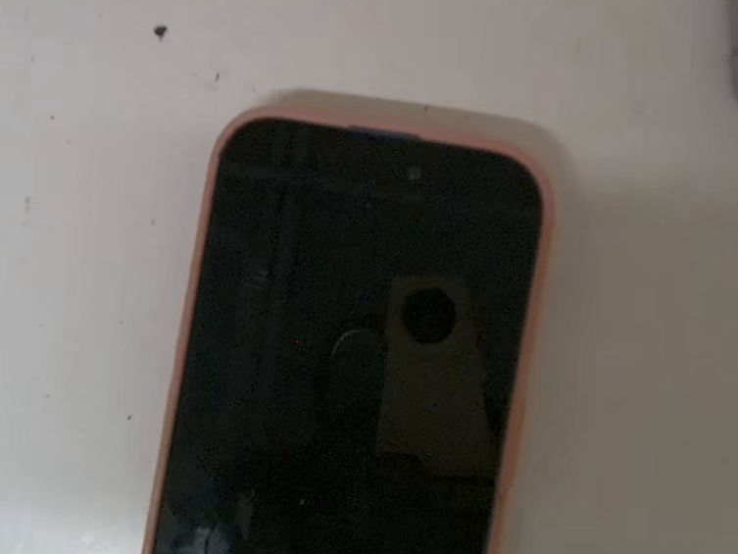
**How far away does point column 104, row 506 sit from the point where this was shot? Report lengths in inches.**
It's roughly 5.9in from the lens.

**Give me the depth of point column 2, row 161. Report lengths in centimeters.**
Depth: 15.7cm.

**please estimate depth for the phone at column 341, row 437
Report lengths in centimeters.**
I'd estimate 13.9cm.

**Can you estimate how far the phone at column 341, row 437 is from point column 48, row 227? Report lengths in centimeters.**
Best guess: 8.5cm.

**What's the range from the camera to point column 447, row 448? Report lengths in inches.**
Estimated at 5.4in.

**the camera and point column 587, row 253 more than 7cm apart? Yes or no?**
yes

